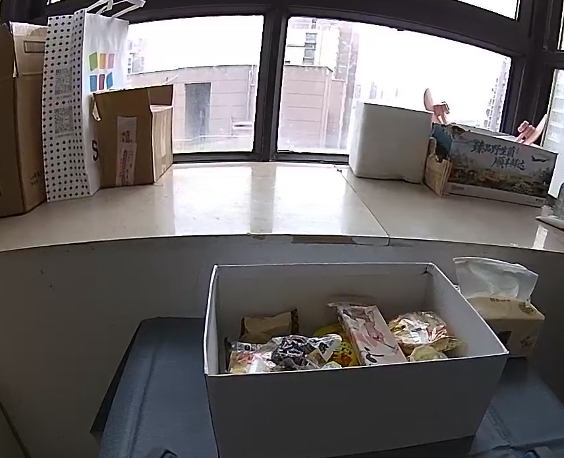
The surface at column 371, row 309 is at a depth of 0.49 m.
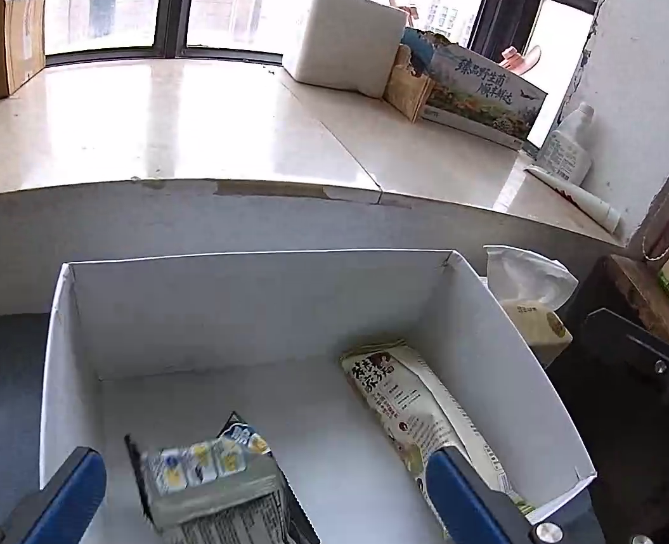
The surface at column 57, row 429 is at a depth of 0.13 m.
